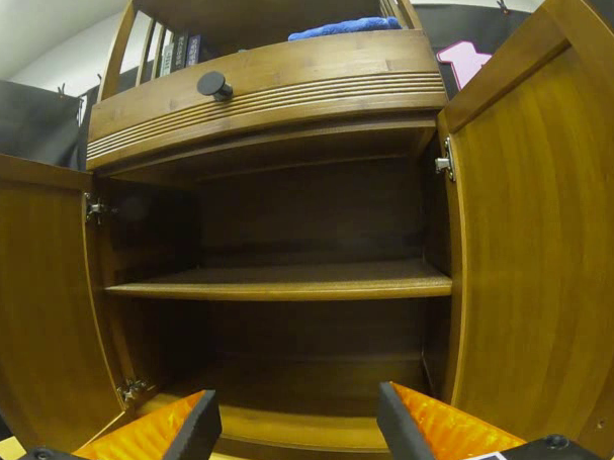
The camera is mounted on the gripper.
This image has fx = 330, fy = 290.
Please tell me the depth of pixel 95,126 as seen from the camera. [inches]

6.3 in

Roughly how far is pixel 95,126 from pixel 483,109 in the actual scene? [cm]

19.9 cm

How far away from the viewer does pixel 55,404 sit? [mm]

103 mm

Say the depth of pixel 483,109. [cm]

7.7 cm

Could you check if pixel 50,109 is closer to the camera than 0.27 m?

No

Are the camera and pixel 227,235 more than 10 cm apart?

Yes

